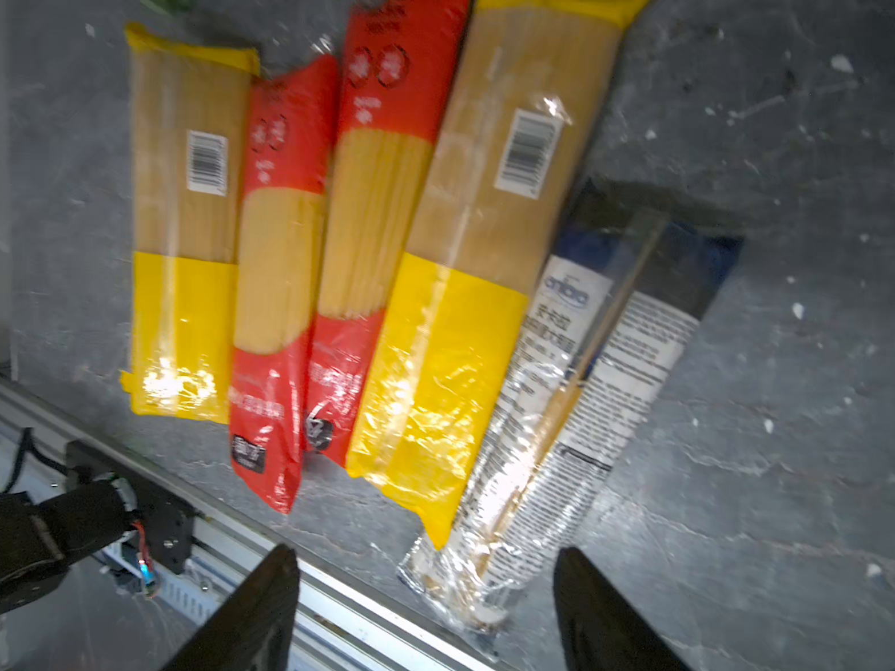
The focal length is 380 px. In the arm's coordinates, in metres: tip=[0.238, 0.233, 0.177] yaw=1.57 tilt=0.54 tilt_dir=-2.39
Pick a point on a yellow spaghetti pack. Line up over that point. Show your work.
Yellow spaghetti pack: pixel (533, 77)
Spot straight below the gripper: (522, 419)
Gap right in the image: about 0.003 m
Gap up in the image: about 0.168 m
Image right, in the arm's axes = (cos(yaw), sin(yaw)) = (cos(1.57), sin(1.57)) = (0.001, 1.000)
Image up, in the arm's axes = (-sin(yaw), cos(yaw)) = (-1.000, 0.001)
Move = gap right * image right + gap up * image up = 0.003 * (0.001, 1.000) + 0.168 * (-1.000, 0.001) = (-0.168, 0.003) m
New position = tip + move = (0.238, 0.233) + (-0.168, 0.003) = (0.070, 0.236) m
Distance to move = sqrt((-0.168)^2 + 0.003^2) = 0.168 m
Lined up already (within 0.02 m)? 0.168 >= 0.02, so no
